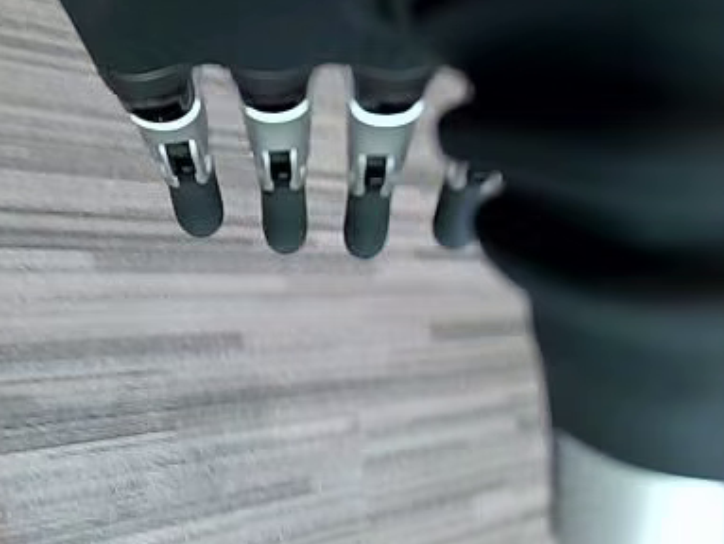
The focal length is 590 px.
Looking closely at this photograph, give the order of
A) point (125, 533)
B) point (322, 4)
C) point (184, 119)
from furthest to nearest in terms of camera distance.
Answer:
1. point (125, 533)
2. point (184, 119)
3. point (322, 4)

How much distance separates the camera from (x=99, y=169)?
63.6cm

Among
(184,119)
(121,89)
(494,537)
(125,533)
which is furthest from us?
(494,537)

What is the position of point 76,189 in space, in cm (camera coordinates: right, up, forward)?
(-29.0, 8.1, 62.0)

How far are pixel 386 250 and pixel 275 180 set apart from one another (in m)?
0.667

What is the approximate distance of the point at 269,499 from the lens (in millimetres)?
661

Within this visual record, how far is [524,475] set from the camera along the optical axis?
0.897 m

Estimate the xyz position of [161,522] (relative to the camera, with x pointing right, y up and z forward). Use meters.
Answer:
(-0.210, -0.263, 0.595)

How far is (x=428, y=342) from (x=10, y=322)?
1.667 feet

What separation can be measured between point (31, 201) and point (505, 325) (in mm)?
664

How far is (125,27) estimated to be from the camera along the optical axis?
82 mm

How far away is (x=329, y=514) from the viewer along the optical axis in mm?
699

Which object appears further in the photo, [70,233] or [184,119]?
[70,233]

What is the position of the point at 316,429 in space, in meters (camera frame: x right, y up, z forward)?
(-0.057, -0.196, 0.712)

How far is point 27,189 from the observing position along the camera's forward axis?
23.43 inches

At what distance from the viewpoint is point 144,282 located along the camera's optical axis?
63.7 cm

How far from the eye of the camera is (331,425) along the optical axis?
0.723 metres

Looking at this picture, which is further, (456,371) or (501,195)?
(456,371)

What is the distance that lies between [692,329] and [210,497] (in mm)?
649

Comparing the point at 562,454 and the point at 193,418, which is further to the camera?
the point at 193,418

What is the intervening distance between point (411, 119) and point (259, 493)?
622mm

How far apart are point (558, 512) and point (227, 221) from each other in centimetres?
64.0

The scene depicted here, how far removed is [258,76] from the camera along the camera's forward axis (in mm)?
103
